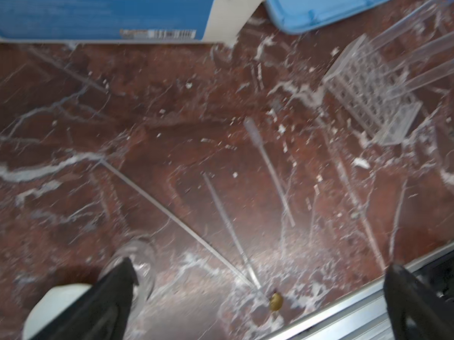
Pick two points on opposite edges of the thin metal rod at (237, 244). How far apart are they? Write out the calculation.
Physical size ≈ 14.6 cm
Edge pixels: (204, 173), (259, 289)
Size in pixels = √((259 - 204)² + (289 - 173)²) = 128 px
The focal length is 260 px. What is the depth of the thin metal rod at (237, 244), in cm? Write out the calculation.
Distance = focal length · physical size / size in pixels = 260 · 14.6 / 128 = 29.7 cm
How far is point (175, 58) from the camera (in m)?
0.304
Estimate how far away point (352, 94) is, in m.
0.369
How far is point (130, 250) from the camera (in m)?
0.266
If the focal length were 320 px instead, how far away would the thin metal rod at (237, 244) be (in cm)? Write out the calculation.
Distance = focal length · physical size / size in pixels = 320 · 14.6 / 128 = 36.5 cm
